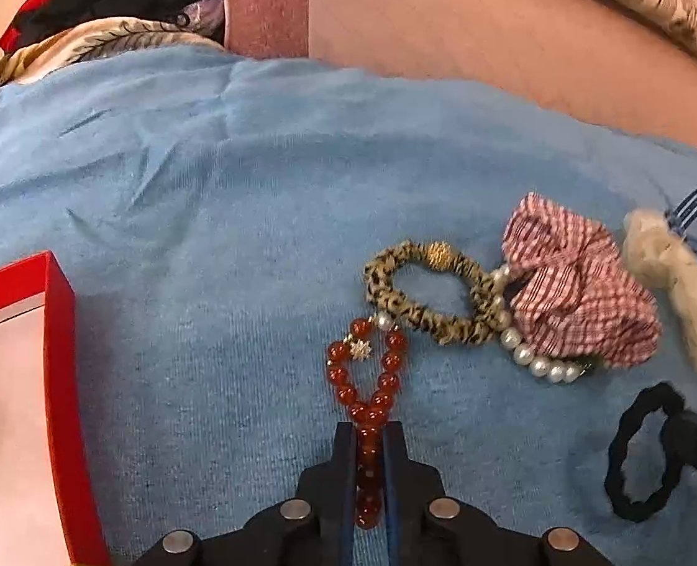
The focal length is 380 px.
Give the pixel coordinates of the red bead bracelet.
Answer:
[366,391]

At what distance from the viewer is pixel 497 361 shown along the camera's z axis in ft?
0.489

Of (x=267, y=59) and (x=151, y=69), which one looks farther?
(x=267, y=59)

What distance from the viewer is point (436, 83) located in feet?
1.153

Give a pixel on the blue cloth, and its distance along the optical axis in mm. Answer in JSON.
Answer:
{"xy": [225, 243], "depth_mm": 173}

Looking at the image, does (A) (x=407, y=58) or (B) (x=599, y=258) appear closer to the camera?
(B) (x=599, y=258)

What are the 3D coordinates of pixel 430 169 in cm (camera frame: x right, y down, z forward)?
(4.9, -7.0, 22.4)

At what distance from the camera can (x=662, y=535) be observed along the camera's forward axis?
0.320ft

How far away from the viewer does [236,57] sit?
351 millimetres

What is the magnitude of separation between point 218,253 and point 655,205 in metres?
0.356

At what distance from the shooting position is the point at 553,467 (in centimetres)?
12.2

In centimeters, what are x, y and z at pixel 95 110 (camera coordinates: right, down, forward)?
(-22.4, -16.1, 26.0)

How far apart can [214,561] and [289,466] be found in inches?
2.23

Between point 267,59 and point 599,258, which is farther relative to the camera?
point 267,59

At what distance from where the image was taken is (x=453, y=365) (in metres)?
0.145

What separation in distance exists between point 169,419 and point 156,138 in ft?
0.636

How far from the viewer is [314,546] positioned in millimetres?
65

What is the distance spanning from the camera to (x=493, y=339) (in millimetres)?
155

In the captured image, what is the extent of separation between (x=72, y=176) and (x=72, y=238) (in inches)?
2.60
